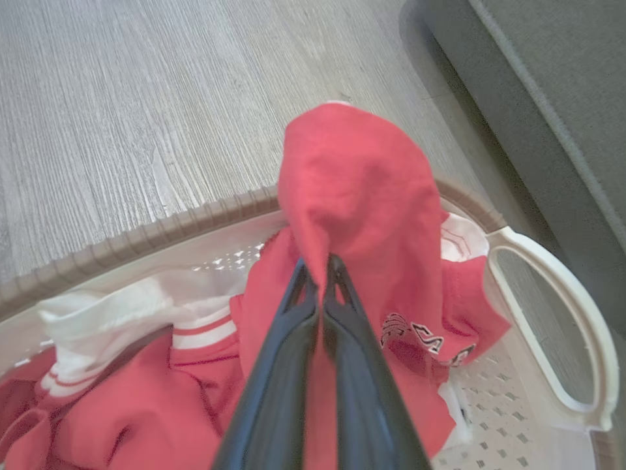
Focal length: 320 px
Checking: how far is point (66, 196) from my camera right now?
I'd estimate 279 mm.
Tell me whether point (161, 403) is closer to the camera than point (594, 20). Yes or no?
yes
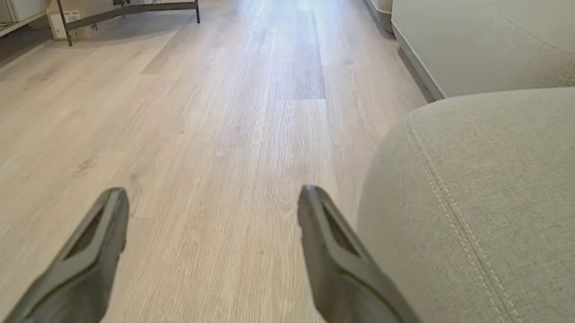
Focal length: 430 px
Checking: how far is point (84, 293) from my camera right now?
I'd estimate 86 mm.
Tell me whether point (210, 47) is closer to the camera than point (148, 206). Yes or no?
no
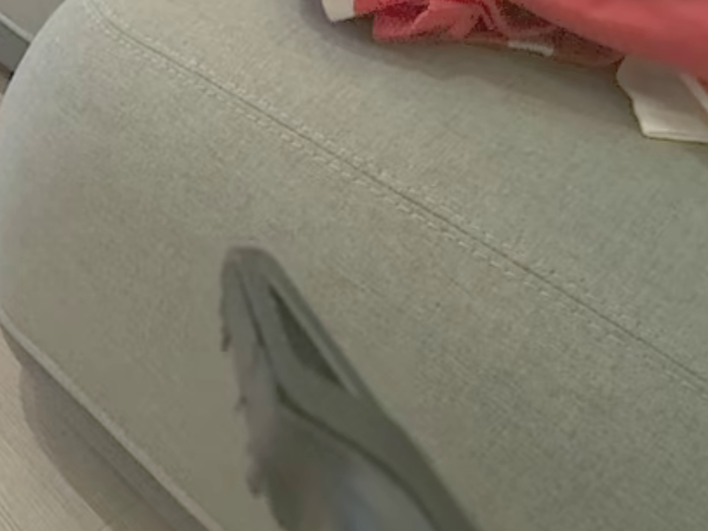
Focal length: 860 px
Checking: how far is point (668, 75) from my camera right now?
I'd estimate 439 mm.
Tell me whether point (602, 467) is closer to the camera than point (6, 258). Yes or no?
yes
